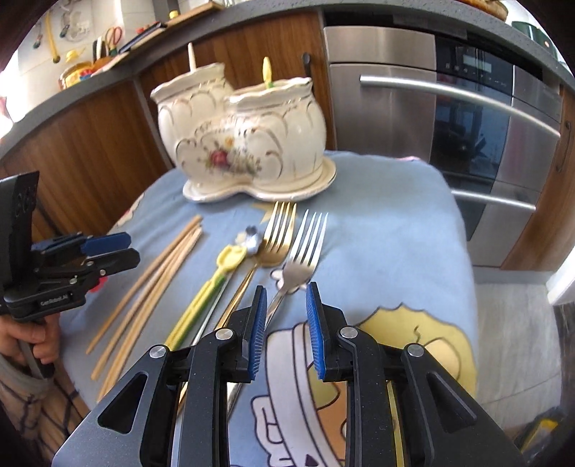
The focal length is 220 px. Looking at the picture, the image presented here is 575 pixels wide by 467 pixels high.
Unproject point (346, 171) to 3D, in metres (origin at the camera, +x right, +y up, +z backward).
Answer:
(0.070, 0.079, -0.251)

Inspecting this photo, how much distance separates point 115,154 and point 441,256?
2.080 feet

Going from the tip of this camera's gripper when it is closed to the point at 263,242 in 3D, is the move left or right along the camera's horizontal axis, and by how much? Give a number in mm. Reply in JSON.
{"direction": "left", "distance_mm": 23}

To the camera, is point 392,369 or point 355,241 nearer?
point 392,369

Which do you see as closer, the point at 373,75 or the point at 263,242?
the point at 263,242

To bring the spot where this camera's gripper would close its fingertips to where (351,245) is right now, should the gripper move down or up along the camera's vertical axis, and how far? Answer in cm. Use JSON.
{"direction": "up", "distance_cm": 3.0}

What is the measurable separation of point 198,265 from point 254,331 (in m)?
0.13

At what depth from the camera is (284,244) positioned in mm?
189

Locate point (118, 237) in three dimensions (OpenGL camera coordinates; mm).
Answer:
(-180, 0, -184)

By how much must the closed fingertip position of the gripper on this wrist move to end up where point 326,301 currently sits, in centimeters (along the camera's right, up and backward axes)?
(2.5, -0.7, -1.6)

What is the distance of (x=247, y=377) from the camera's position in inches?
2.51

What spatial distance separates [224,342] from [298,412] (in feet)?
0.23

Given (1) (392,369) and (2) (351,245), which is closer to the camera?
(1) (392,369)

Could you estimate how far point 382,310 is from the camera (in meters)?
0.13

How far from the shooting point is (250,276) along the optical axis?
0.17 metres

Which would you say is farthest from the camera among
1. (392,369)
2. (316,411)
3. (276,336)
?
(276,336)

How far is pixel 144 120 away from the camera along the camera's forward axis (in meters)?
0.45

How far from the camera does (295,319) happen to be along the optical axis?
0.456 ft

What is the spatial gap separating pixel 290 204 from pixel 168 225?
0.491 feet

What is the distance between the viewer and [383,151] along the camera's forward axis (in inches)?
15.78

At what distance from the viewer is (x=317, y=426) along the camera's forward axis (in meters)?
0.09

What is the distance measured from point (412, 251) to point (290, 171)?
0.12m

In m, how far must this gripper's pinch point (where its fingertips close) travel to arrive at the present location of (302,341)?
0.03

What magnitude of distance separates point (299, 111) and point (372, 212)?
4.45 inches

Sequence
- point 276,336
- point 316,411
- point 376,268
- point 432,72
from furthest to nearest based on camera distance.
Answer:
point 432,72 → point 376,268 → point 276,336 → point 316,411

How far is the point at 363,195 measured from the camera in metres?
0.22

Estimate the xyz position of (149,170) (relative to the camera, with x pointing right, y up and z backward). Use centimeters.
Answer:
(-38.4, 18.4, -50.6)
